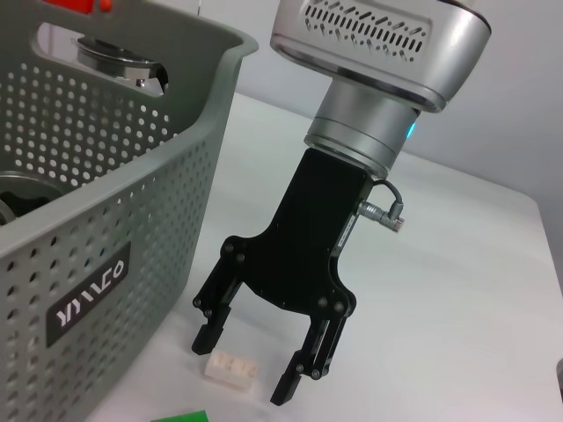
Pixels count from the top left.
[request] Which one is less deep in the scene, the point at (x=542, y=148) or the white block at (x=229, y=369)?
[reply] the white block at (x=229, y=369)
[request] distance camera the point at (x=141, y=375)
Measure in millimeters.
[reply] 329 mm
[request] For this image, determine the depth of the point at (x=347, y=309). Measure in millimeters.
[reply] 289 mm
